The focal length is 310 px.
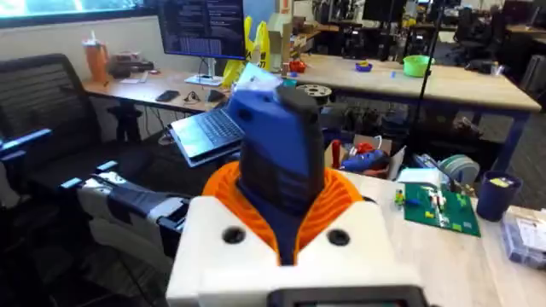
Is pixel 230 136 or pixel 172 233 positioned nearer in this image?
pixel 172 233

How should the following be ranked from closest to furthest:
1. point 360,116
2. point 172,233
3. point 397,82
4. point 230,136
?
point 172,233
point 230,136
point 397,82
point 360,116

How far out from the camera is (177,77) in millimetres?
2185

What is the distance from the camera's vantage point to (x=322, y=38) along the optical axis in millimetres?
5095

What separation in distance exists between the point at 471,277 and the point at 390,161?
0.567 metres

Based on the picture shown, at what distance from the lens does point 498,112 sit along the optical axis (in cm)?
200.8

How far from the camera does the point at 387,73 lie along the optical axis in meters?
2.533

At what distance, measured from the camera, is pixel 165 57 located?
297.1 centimetres

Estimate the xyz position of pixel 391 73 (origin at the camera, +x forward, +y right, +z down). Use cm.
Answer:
(253.6, 92.9, -61.4)

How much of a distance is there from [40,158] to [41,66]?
51.4 centimetres

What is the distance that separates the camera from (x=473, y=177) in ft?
3.627

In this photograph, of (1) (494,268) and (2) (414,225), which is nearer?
(1) (494,268)

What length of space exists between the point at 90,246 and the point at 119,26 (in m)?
1.675

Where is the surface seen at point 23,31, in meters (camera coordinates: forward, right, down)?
(1.879, -1.528, -0.708)

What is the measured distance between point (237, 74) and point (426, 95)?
1276mm

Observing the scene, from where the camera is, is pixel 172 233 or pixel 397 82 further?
pixel 397 82

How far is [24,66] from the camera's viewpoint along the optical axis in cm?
165.9

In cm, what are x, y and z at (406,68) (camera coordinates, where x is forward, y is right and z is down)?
(249.2, 103.6, -64.5)

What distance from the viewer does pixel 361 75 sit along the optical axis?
2.448m

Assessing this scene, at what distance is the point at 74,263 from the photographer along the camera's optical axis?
175.8cm

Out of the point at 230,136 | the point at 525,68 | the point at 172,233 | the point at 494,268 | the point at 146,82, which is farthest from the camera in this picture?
the point at 525,68

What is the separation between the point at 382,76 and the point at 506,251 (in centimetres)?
197.3

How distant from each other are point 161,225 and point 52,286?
1.715 meters
